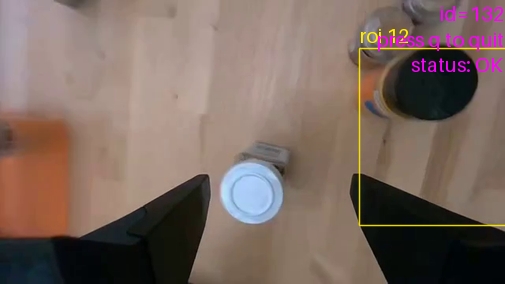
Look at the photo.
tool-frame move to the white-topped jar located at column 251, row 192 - Left by 1.3 cm, down by 3.6 cm, forward by 5.8 cm
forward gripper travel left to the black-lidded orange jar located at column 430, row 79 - 5.4 cm
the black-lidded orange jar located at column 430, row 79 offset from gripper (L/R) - Right by 9.1 cm
